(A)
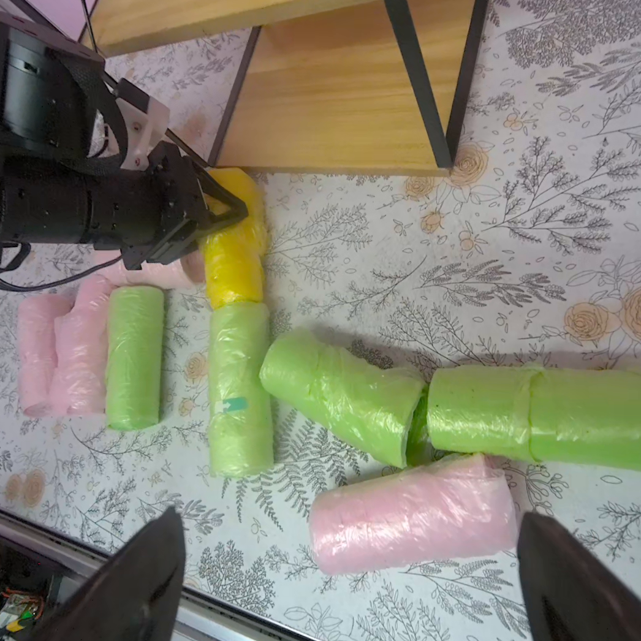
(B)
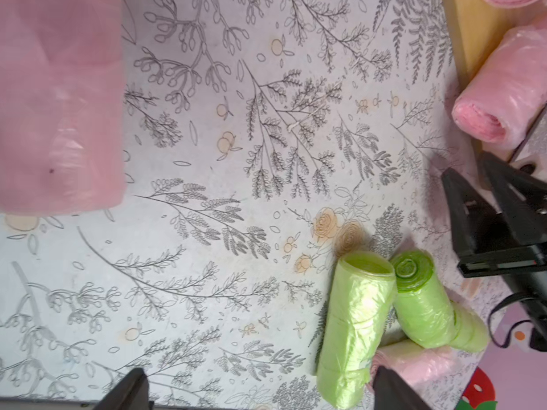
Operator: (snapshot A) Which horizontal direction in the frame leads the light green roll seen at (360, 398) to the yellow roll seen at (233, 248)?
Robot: Left.
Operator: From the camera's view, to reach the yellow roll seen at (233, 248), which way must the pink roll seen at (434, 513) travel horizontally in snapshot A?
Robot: Left.
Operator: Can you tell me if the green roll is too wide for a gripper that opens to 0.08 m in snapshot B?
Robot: Nope.
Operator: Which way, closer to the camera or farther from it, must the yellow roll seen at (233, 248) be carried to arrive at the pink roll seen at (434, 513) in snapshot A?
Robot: Closer.
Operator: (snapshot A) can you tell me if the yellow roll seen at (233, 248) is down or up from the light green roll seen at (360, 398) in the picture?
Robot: Up.
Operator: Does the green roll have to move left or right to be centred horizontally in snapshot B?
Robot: Left.
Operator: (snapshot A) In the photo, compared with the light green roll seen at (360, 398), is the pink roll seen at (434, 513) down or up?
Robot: Down.
